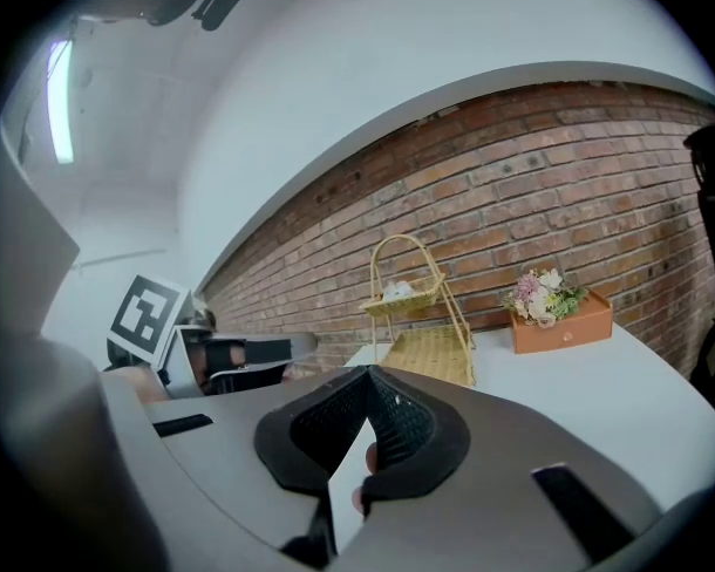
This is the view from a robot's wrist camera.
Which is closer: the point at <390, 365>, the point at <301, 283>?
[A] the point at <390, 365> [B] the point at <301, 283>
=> A
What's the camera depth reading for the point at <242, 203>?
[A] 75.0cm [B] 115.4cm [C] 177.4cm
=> A
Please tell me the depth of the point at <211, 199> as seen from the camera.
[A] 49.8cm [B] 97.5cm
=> B
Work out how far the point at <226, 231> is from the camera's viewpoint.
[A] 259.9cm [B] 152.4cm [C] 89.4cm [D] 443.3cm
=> C
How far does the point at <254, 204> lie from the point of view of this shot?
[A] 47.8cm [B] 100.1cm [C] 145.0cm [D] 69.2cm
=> D
